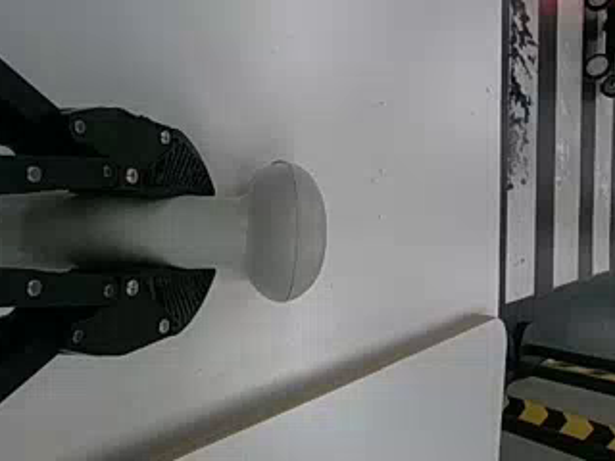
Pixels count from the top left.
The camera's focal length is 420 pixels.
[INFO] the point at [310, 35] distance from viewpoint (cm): 27.8
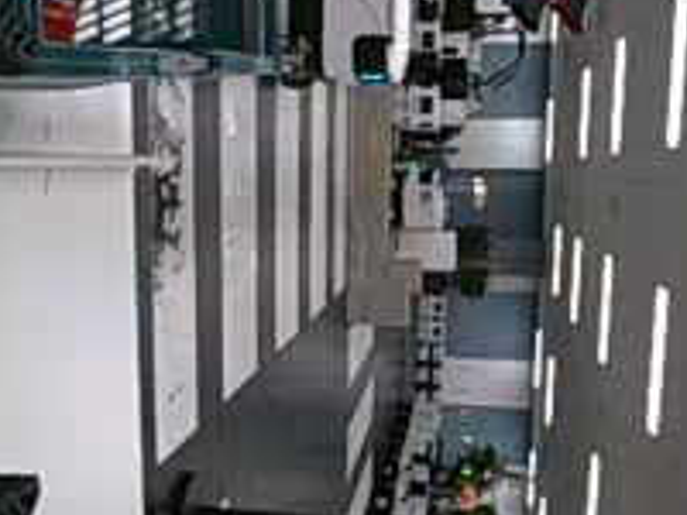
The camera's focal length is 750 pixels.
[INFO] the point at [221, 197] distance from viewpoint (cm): 321.3
